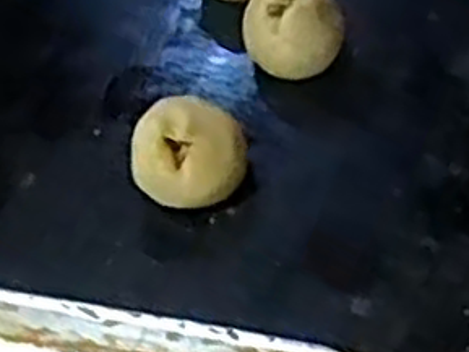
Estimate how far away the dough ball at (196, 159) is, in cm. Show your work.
Edge pixels: (130, 152), (248, 152)
Actual span ~ 8.0 cm
Span in the image = 248 - 130 = 118 px
Focal length ~ 1000 px
Distance = focal length * actual span / span in the image = 1000 * 8.0 / 118 = 67.8 cm
